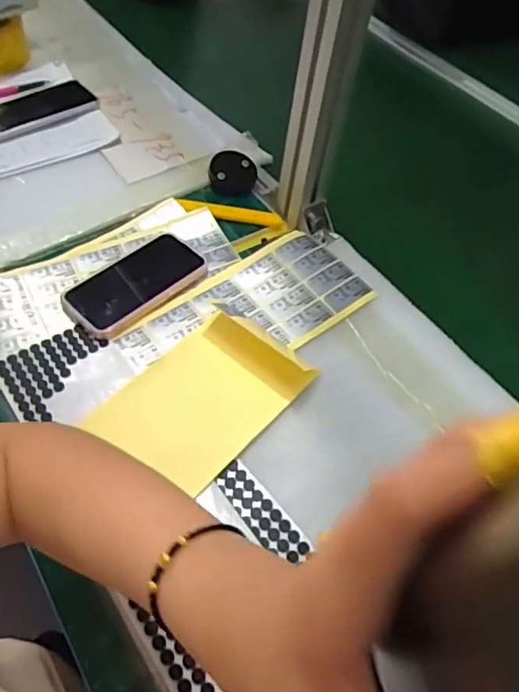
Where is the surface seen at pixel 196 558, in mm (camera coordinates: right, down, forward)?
(-28, 91, 250)

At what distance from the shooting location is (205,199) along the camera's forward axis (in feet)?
2.259

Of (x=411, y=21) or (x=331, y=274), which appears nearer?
(x=331, y=274)

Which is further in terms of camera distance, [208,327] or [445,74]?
[445,74]

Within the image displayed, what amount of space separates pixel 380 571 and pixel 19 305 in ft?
1.671

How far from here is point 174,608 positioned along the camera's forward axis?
24.0 centimetres

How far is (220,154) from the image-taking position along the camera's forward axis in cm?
70.8

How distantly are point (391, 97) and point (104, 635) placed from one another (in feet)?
2.905

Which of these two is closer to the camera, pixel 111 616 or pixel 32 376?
pixel 111 616

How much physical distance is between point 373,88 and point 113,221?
0.534 meters

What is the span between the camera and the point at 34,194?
2.197 feet

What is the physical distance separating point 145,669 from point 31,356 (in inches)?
11.39

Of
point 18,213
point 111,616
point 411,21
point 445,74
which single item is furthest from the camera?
point 411,21

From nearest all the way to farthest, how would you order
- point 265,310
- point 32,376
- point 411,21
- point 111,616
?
point 111,616, point 32,376, point 265,310, point 411,21

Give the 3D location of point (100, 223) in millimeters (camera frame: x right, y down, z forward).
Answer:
(-182, -141, 644)

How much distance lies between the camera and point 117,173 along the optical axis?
69.5 cm

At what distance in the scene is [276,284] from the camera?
611 millimetres

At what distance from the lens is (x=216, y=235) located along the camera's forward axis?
2.140 ft

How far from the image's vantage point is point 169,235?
2.090ft

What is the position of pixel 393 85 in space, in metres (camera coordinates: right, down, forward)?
(0.215, -0.423, 0.935)

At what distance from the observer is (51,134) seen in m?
0.734

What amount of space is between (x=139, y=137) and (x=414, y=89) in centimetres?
47.8

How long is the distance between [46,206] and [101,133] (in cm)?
14.6
